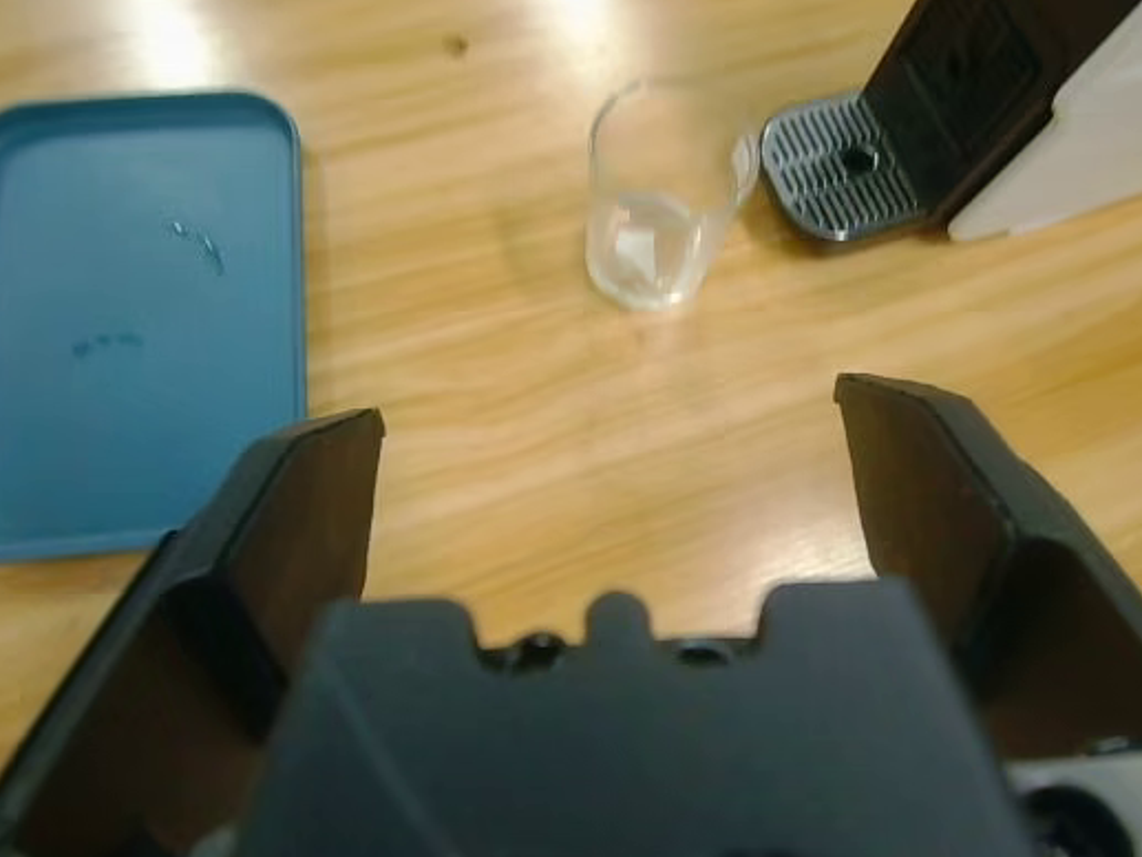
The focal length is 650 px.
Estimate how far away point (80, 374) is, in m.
0.31
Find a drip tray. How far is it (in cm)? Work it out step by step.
Location: (836, 175)
Endpoints: (799, 107), (868, 235)
Span in the image = √((868 - 799)² + (235 - 107)²) = 145 px
True span ≈ 8.2 cm
Depth = focal length × true span / span in the image = 650 × 8.2 / 145 = 36.8 cm
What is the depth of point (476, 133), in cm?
36.4
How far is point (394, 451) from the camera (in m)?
0.32
